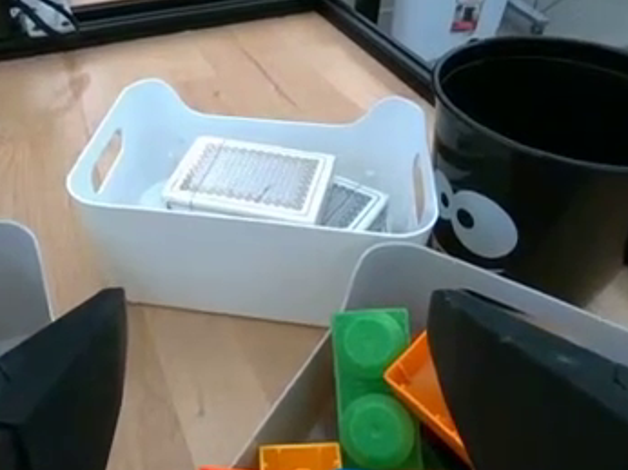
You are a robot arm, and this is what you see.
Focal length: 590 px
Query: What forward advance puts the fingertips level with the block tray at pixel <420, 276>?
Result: Approximately 150 mm
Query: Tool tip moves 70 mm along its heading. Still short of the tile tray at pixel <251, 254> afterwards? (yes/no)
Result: Yes
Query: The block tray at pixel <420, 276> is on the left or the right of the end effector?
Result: Right
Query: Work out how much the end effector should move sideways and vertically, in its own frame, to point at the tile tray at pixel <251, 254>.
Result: 1 mm to the right / 70 mm down
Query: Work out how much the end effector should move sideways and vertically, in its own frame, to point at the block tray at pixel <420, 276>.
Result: 79 mm to the right / 68 mm down
